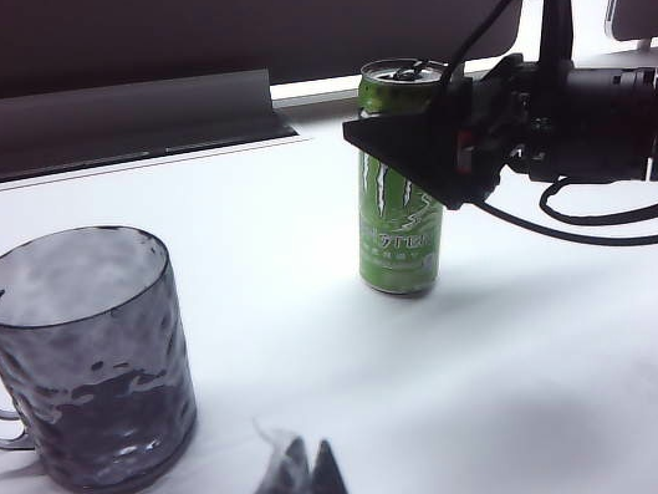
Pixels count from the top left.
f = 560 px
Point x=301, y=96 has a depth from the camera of seven hundred seventy-five millimetres.
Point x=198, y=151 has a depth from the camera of six hundred twelve millimetres.
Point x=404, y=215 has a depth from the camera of three hundred fifty-one millimetres.
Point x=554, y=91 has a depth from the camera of two hundred sixty-two millimetres.
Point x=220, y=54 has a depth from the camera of six hundred seventy-five millimetres.
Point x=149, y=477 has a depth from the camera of two hundred sixty-eight millimetres.
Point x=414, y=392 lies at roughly three hundred eight millimetres from the camera.
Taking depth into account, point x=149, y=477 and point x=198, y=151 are four hundred six millimetres apart.
